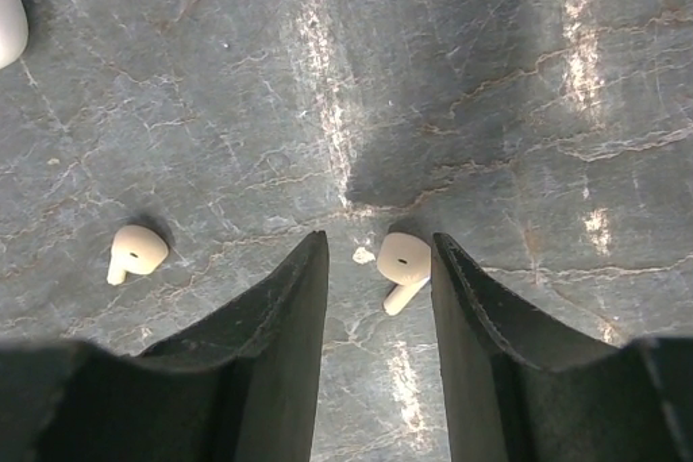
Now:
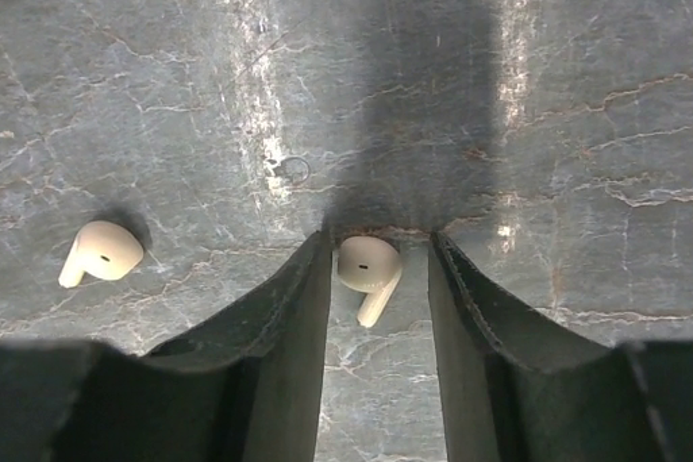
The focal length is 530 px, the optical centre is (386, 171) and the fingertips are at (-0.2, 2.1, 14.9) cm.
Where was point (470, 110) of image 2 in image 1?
[415, 89]
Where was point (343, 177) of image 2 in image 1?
[318, 165]
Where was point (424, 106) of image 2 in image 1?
[374, 91]
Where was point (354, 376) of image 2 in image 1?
[363, 349]
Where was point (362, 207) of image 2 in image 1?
[339, 190]
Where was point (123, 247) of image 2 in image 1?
[150, 245]
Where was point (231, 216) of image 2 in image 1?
[233, 211]
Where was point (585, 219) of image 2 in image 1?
[544, 179]
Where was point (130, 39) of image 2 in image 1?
[130, 70]
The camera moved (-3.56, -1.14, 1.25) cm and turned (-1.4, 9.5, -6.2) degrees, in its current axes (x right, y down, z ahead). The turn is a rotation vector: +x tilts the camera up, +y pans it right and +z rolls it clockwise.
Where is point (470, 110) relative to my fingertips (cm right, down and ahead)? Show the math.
In image 1: (415, 89)
Lens distortion: small
With the camera's turn undone = (415, 89) rotated by (1.4, -9.5, 6.2) degrees = (336, 74)
Parallax in x = 336 - 470 = -134 px
Pixels from centre = 336 - 386 = -50 px
Depth = (focal length * move right - pixels from centre * move ahead) / parallax = (530 * (-3.56) - (-50) * 1.25) / (-134) = (-1886.8 - (-62.5)) / (-134) = -1824.3 / (-134) = 13.6 cm
Right of the camera = (x - centre x) * depth / focal length = (470 - 386) * 13.6 / 530 = 2.2 cm
Down from the camera = (y - centre y) * depth / focal length = (110 - 171) * 13.6 / 530 = -1.6 cm
From the fingertips = (right, down, depth) - fingertips = (2.2, -1.6, 13.6) - (-0.2, 2.1, 14.9) = (2.4, -3.7, -1.3) cm
Between the fingers? no
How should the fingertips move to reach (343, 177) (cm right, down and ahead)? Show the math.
In image 1: (318, 165)
Lens distortion: small
With the camera's turn undone = (318, 165) rotated by (1.4, -9.5, 6.2) degrees = (228, 139)
Parallax in x = 228 - 343 = -115 px
Pixels from centre = 228 - 386 = -158 px
Depth = (focal length * move right - pixels from centre * move ahead) / parallax = (530 * (-3.56) - (-158) * 1.25) / (-115) = (-1886.8 - (-197.5)) / (-115) = -1689.3 / (-115) = 14.7 cm
Right of the camera = (x - centre x) * depth / focal length = (343 - 386) * 14.7 / 530 = -1.2 cm
Down from the camera = (y - centre y) * depth / focal length = (177 - 171) * 14.7 / 530 = 0.2 cm
From the fingertips = (right, down, depth) - fingertips = (-1.2, 0.2, 14.7) - (-0.2, 2.1, 14.9) = (-1.0, -1.9, -0.2) cm
Between the fingers? maybe
